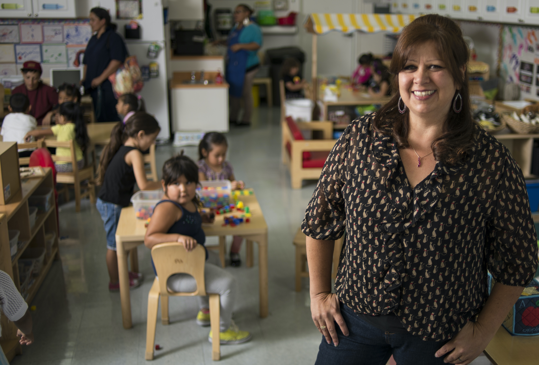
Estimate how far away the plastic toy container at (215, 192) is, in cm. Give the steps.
Edge pixels: (195, 191), (231, 191)
True span ~ 21.2 cm
Span in pixels = 231 - 195 = 36 px
Focal length ~ 490 px
Distance from the camera = focal length * true span / span in pixels = 490 * 21.2 / 36 = 288.6 cm
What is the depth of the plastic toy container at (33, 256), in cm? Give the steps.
Edge pixels: (36, 247), (36, 275)
True span ~ 18.6 cm
Span in pixels = 275 - 247 = 28 px
Distance from the camera = focal length * true span / span in pixels = 490 * 18.6 / 28 = 325.5 cm
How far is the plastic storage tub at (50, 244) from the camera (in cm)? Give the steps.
Edge pixels: (49, 232), (49, 256)
True span ~ 17.1 cm
Span in pixels = 256 - 232 = 24 px
Distance from the camera = focal length * true span / span in pixels = 490 * 17.1 / 24 = 349.1 cm
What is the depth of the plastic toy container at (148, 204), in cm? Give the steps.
Edge pixels: (130, 198), (161, 198)
True span ~ 17.2 cm
Span in pixels = 161 - 130 = 31 px
Distance from the camera = focal length * true span / span in pixels = 490 * 17.2 / 31 = 271.9 cm
